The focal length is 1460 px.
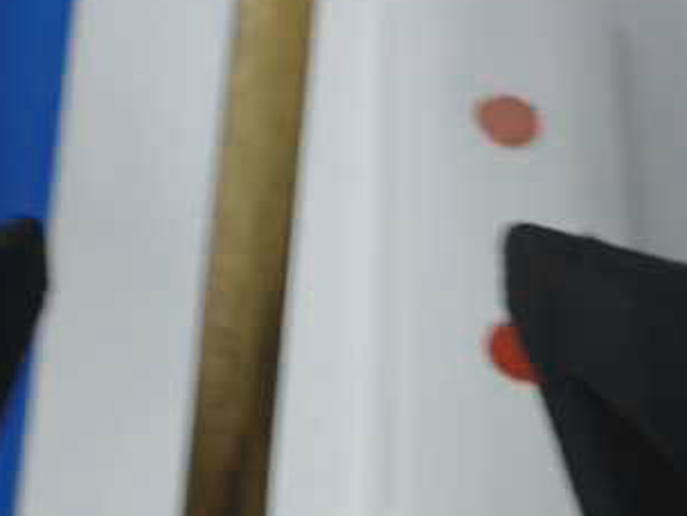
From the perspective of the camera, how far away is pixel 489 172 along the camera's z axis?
35.8 cm

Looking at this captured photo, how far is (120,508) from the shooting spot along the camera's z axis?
0.327 m

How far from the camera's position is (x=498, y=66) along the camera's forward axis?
373mm

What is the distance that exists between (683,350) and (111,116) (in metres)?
0.278

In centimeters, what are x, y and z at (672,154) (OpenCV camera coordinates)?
(8.6, -2.7, 38.6)

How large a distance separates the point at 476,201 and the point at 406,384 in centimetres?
4.9

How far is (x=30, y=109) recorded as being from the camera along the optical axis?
366mm

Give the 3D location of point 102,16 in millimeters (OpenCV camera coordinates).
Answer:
(-63, -63, 381)

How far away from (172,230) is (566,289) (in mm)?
230

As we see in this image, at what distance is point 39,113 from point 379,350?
4.12 inches

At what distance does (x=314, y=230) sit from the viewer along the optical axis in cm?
36.2

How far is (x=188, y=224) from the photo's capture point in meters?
0.358

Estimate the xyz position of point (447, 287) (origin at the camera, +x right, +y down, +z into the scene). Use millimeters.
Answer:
(24, 7, 345)

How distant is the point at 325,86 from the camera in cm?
38.1

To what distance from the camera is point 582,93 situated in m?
0.372

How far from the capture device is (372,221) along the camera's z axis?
36.4cm
